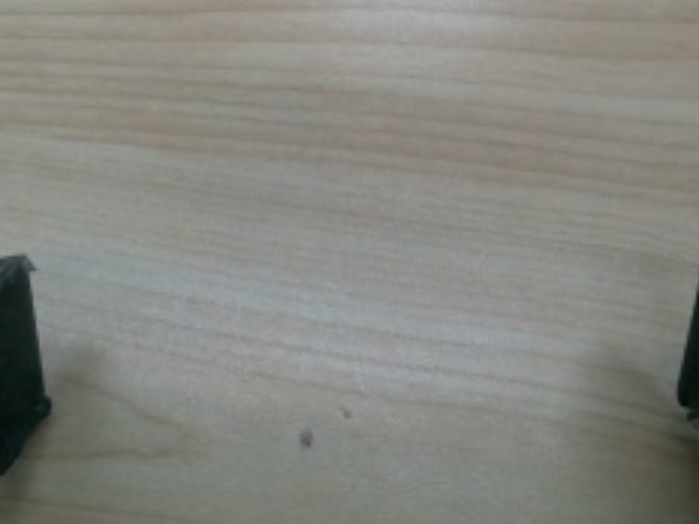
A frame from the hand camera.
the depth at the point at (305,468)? approximately 9.5 cm
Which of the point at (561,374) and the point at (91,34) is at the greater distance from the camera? the point at (91,34)
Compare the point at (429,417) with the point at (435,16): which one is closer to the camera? the point at (429,417)
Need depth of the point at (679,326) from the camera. approximately 10.9 cm
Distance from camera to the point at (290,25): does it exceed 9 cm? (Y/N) Y
